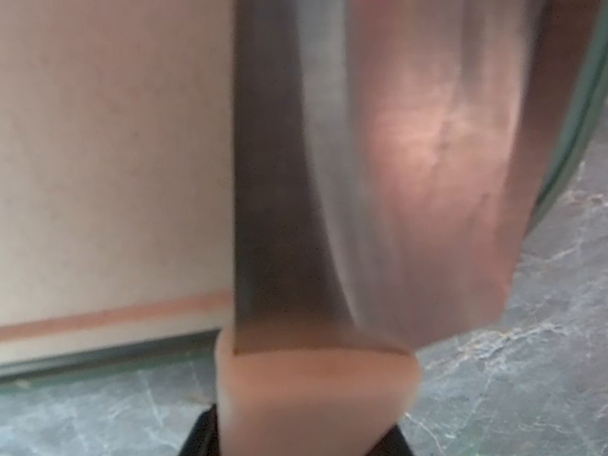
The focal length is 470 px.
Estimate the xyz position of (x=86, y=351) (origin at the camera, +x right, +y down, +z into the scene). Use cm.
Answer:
(-3.6, 1.9, 7.9)

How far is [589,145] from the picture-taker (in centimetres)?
9.1

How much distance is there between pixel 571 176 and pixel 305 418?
2.69 inches

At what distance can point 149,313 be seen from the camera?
0.08 m

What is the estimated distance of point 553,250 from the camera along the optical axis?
0.11m

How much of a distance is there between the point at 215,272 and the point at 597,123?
76mm

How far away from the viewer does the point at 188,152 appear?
62 millimetres

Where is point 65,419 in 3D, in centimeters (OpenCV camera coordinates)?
(-4.9, 3.6, 10.1)

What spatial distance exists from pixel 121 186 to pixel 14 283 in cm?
2.2

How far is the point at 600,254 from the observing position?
11.3 cm

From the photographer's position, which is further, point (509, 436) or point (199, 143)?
point (509, 436)

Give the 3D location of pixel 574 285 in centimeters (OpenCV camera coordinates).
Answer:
(6.6, 1.2, 11.7)

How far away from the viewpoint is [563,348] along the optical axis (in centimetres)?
13.3

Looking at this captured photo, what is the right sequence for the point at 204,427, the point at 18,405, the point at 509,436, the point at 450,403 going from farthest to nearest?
the point at 509,436 → the point at 450,403 → the point at 18,405 → the point at 204,427

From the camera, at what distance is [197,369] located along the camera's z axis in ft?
0.33

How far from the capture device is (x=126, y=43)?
0.170ft

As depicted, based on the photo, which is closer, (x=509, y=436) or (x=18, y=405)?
(x=18, y=405)

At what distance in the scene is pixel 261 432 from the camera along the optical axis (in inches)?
2.78

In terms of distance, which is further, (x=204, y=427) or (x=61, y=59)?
(x=204, y=427)

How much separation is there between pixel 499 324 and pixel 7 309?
0.344ft

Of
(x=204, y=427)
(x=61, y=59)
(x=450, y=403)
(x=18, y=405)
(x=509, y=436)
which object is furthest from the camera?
(x=509, y=436)
